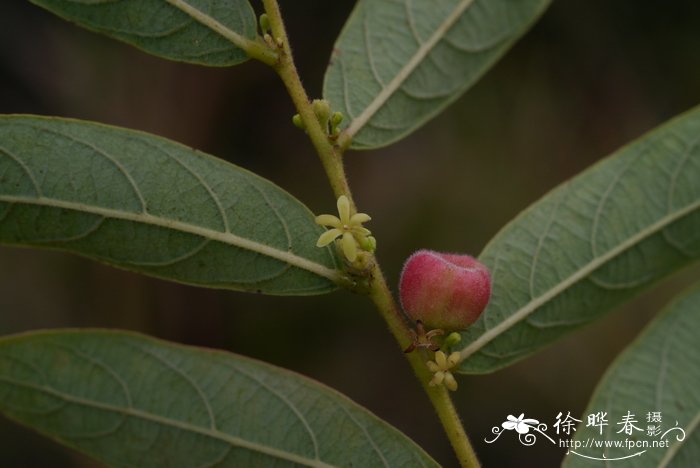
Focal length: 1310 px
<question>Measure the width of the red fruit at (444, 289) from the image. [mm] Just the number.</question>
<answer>11</answer>
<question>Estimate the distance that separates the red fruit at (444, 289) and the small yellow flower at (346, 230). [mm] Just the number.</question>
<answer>14</answer>
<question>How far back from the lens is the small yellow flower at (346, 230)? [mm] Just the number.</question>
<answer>157</answer>
